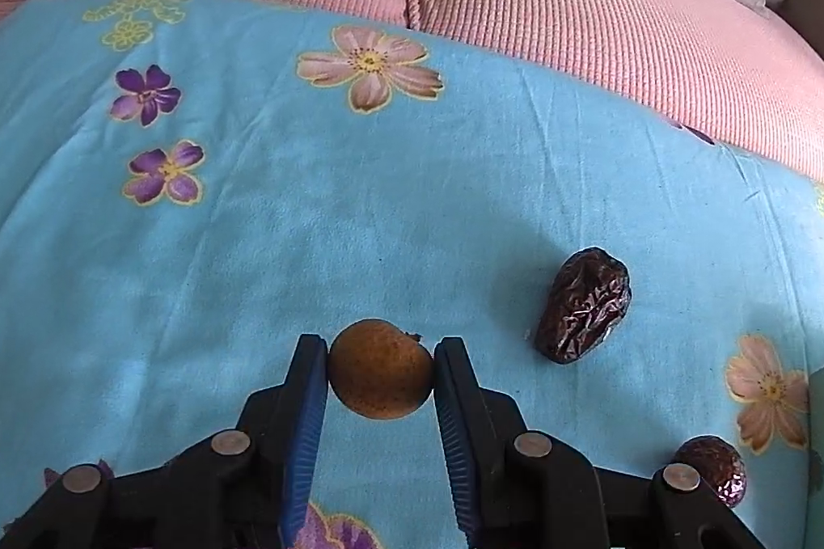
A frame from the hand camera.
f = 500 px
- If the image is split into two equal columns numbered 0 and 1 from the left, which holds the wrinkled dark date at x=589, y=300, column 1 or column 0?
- Column 1.
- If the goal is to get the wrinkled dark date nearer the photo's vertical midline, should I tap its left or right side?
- Right.
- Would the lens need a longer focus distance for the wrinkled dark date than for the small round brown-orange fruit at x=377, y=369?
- Yes.
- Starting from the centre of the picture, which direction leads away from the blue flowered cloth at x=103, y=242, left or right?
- Right.
